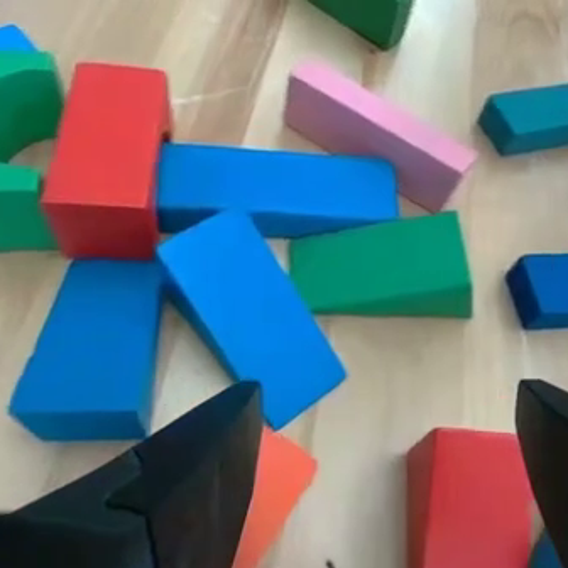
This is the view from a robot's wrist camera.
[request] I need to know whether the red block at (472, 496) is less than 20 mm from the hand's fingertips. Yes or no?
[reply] No.
